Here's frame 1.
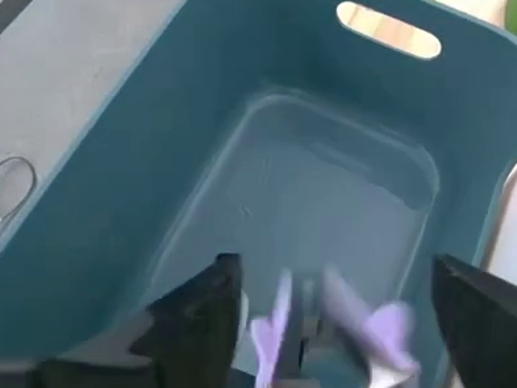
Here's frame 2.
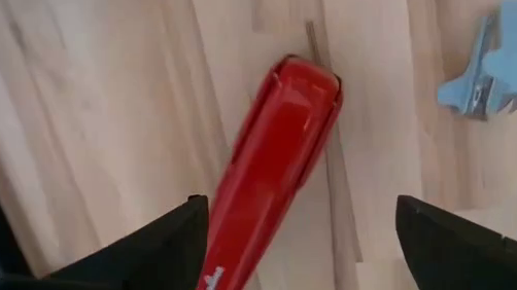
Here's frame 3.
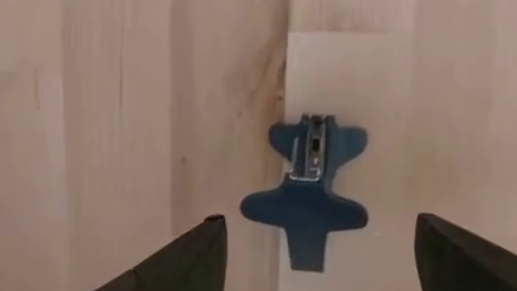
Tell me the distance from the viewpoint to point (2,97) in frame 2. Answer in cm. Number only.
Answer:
22.9
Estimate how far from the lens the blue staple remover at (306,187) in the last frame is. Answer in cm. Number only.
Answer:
11.6
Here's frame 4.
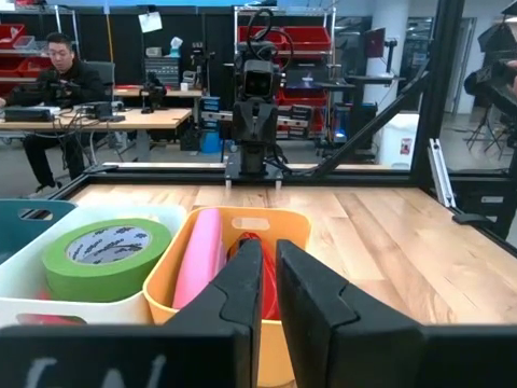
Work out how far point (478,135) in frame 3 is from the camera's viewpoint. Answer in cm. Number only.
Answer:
14.6
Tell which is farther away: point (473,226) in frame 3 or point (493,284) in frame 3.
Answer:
point (473,226) in frame 3
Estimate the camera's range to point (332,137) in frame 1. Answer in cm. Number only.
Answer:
22.6
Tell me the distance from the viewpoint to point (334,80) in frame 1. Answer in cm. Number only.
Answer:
21.8
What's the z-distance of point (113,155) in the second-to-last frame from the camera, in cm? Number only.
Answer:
17.2
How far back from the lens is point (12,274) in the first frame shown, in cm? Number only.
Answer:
13.8
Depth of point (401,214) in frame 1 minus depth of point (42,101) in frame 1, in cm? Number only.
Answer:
-101.6
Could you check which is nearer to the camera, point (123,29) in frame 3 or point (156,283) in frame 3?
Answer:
point (156,283) in frame 3
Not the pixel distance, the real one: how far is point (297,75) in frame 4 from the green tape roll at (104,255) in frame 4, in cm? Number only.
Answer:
411.4
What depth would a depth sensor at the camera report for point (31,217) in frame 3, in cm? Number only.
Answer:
18.2
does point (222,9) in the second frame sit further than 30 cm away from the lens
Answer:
No
